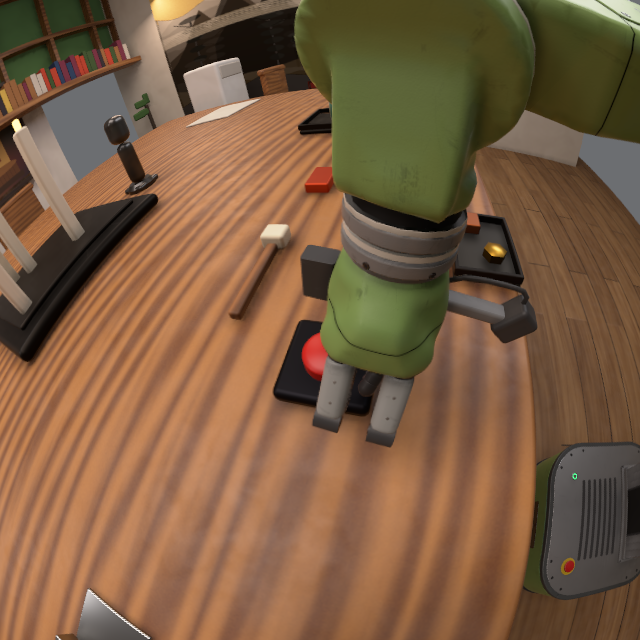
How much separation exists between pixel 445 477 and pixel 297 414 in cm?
15.6

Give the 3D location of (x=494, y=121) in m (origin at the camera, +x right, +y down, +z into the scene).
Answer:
(0.055, -0.062, 0.069)

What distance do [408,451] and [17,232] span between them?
2331 mm

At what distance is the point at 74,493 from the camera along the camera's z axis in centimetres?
24.5

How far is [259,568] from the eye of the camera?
19.8 centimetres

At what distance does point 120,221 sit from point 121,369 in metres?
0.443

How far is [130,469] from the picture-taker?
26.6 centimetres

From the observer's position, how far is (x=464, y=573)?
0.169 m

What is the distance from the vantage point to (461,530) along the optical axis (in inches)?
7.69

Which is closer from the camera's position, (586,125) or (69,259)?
(586,125)

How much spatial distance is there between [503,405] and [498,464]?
62mm

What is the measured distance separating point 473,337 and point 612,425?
1.183m

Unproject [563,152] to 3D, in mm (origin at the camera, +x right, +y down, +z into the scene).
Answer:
(2603, -1791, 2112)

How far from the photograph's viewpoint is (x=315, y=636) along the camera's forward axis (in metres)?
0.152

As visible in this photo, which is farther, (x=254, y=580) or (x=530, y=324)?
(x=254, y=580)

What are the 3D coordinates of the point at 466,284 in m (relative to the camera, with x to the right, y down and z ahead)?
(0.194, -0.047, 0.365)

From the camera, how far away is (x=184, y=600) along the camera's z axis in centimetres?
17.5

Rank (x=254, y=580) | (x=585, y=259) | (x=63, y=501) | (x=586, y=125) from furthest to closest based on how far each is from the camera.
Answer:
1. (x=585, y=259)
2. (x=63, y=501)
3. (x=254, y=580)
4. (x=586, y=125)

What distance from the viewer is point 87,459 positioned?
0.902ft

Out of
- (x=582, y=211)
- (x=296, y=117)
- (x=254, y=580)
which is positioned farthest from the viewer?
(x=582, y=211)

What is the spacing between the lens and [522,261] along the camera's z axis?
1.375 meters

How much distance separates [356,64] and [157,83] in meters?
4.364
